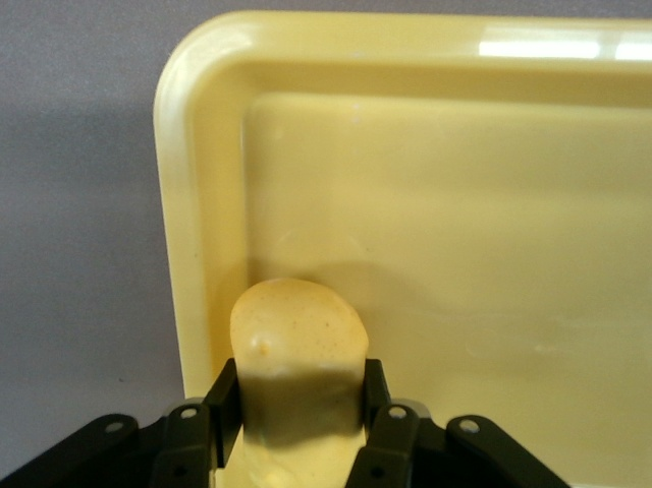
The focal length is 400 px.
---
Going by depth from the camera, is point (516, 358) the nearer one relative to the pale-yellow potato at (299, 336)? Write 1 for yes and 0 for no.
0

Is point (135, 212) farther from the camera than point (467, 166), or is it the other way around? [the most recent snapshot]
Between point (135, 212) and point (467, 166), the one lying at greater depth is point (135, 212).

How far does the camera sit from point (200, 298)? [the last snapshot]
The distance between the camera and point (200, 298) comes out to 7.1 inches.

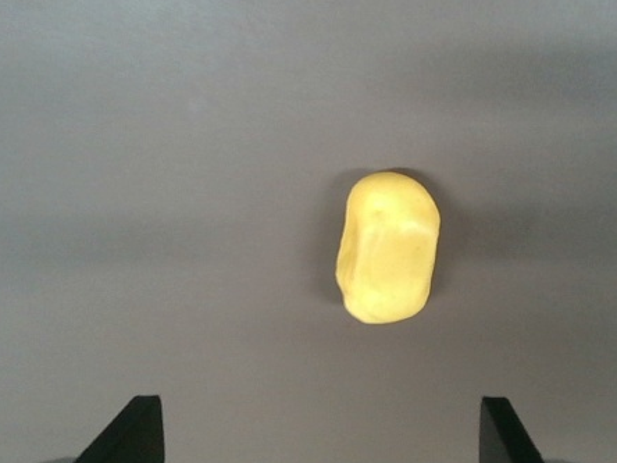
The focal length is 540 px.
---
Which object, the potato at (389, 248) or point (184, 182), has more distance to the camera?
Of the potato at (389, 248) and point (184, 182), the one farther from the camera is point (184, 182).

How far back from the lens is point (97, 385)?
In this image, the depth of point (97, 385) is roughly 15.7 inches.

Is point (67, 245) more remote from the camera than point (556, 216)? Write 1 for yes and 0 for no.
1

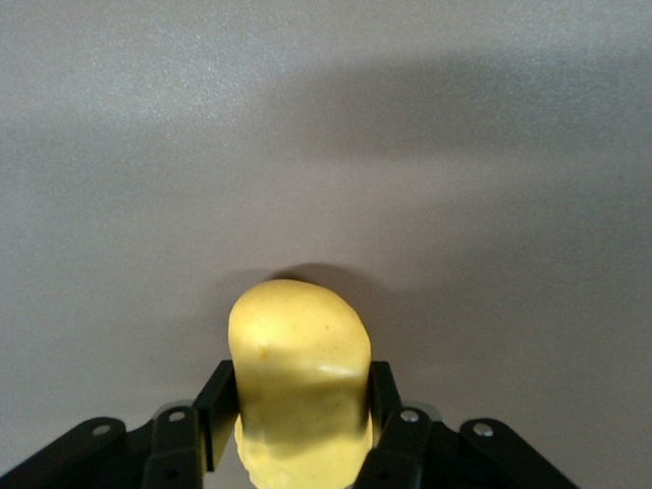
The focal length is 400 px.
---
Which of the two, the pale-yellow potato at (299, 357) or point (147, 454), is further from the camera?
Measured from the camera, the farther of the pale-yellow potato at (299, 357) and point (147, 454) is the pale-yellow potato at (299, 357).

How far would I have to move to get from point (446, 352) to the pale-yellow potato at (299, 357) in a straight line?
Going straight from point (446, 352) to the pale-yellow potato at (299, 357) covers 2.8 inches.

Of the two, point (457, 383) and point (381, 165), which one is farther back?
Of point (457, 383) and point (381, 165), the camera is farther from point (457, 383).

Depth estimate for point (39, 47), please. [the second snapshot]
The distance between the lens and point (39, 47) is 12.6 inches.

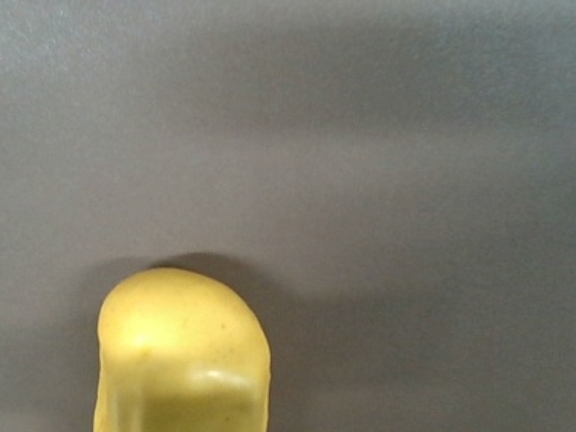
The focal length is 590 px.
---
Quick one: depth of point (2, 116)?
Seen from the camera, point (2, 116) lies at a depth of 6.8 inches.

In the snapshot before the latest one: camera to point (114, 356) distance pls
The camera sees point (114, 356) at a depth of 7.0 inches.

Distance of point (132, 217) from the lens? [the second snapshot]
Looking through the camera, point (132, 217) is about 13.8 inches away.

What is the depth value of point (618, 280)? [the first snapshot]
The depth of point (618, 280) is 7.0 inches.

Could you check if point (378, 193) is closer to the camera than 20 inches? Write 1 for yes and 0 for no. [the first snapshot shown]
1

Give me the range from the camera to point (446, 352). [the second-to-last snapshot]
Along the camera's viewing axis, point (446, 352) is 6.5 inches out.

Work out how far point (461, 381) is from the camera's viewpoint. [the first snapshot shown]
From the lens, point (461, 381) is about 7.8 inches away.

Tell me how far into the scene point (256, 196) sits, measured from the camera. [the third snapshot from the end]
Point (256, 196) has a depth from the camera of 13.2 inches.

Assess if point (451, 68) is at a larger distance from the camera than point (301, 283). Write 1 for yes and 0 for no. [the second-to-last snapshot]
0

